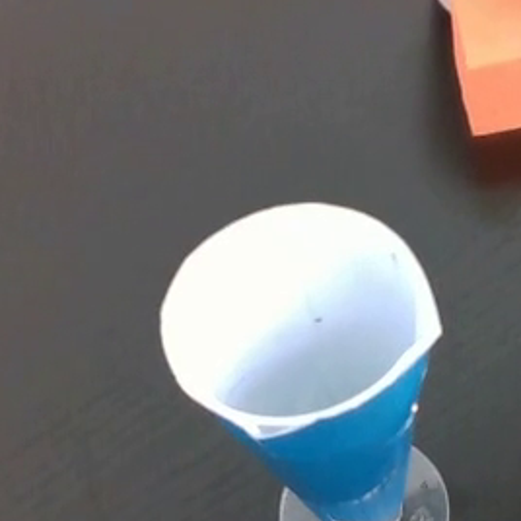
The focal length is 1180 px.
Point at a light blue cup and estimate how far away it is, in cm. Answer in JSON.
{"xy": [300, 323], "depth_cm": 26.4}
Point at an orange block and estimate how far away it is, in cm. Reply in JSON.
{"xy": [510, 26], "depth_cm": 39.7}
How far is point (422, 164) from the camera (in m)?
0.428
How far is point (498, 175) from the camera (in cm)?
42.2
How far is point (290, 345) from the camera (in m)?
0.265
